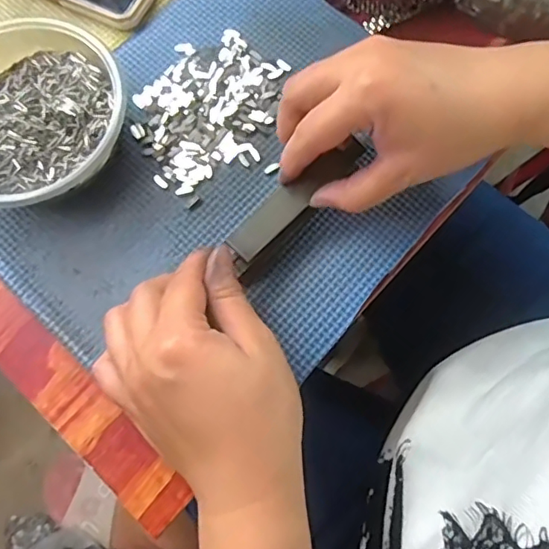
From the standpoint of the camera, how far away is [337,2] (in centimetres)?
37.6

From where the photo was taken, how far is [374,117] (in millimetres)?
252

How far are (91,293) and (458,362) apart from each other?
24.4 cm

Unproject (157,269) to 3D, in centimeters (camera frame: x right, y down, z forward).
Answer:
(-6.8, -0.4, 33.0)

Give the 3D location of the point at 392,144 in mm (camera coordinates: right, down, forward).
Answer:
(57, -63, 263)

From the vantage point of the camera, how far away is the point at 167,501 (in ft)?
1.032

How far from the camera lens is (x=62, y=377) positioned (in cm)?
32.8

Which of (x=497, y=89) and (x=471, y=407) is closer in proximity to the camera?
(x=497, y=89)

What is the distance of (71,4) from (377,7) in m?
0.210

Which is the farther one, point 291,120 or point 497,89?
point 291,120

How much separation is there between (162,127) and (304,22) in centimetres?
12.3

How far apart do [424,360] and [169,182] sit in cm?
28.6

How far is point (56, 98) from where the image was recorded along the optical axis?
1.086 feet

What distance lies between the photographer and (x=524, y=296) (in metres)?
0.452

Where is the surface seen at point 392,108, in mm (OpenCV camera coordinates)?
(54, -76, 248)

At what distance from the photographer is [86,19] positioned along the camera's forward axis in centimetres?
37.4

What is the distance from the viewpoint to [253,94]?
34.9cm

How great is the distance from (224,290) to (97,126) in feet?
0.418

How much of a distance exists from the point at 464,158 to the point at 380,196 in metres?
0.047

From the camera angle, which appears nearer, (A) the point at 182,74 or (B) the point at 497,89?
(B) the point at 497,89

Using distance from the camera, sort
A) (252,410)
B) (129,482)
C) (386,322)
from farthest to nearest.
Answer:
(386,322) > (129,482) > (252,410)

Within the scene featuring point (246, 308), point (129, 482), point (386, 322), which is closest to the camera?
point (246, 308)

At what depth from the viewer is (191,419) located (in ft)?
0.836
